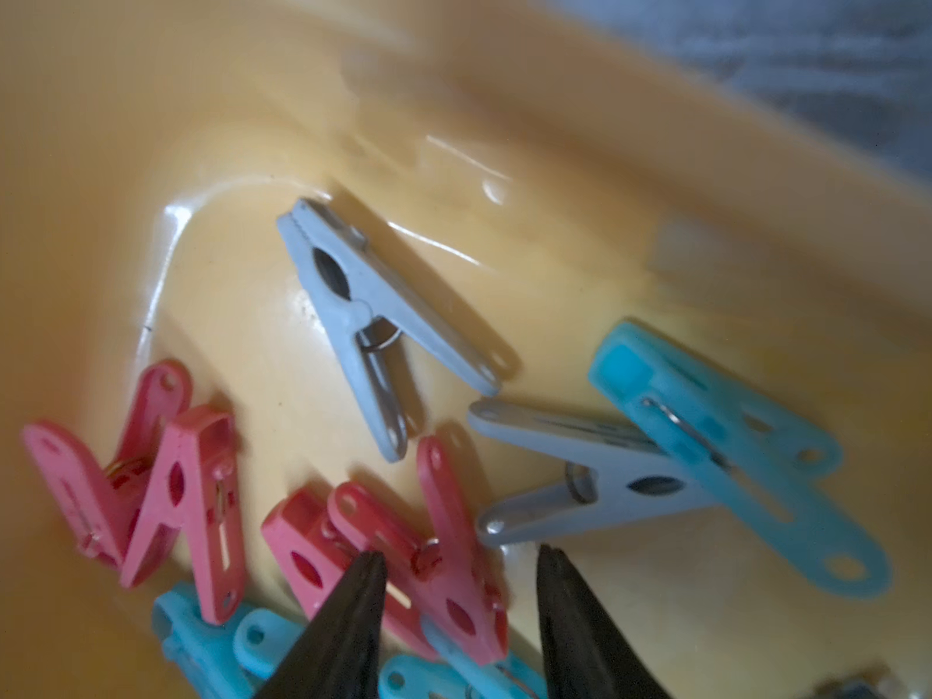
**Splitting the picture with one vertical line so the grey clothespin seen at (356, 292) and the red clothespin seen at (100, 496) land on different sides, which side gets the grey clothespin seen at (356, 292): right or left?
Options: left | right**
right

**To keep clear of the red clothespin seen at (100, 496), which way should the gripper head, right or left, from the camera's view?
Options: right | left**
right

